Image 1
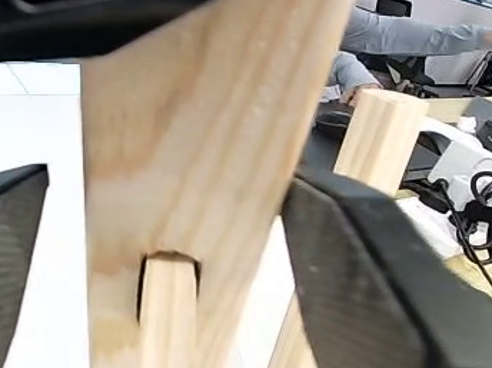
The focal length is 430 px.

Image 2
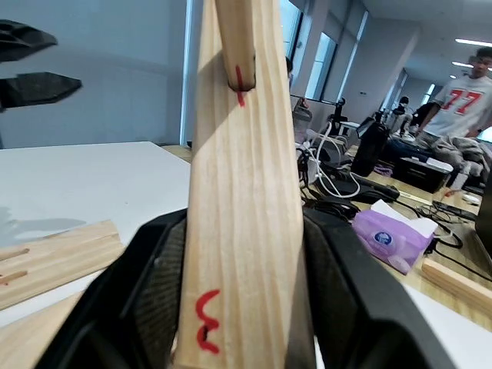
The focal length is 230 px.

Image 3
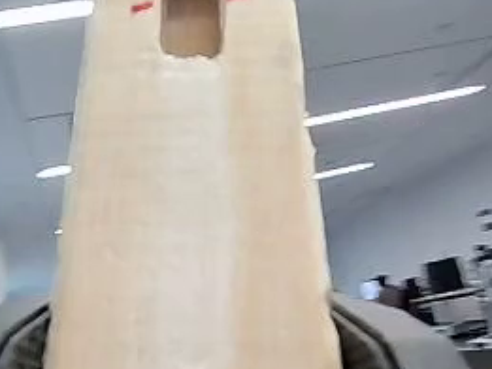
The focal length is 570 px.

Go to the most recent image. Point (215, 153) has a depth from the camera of 8.7 cm.
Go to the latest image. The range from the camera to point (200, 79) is 9.4 cm.
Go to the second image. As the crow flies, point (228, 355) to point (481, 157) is 167.7 cm.
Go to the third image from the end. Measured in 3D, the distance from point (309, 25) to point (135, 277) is 6.3 cm.
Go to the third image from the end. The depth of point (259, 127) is 7.7 cm.
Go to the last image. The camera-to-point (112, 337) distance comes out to 6.9 cm.
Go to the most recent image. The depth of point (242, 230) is 8.0 cm.
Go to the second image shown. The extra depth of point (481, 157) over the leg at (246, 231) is 111.0 cm.
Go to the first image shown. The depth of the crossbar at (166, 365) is 10.5 cm.
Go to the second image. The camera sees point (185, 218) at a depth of 8.4 cm.
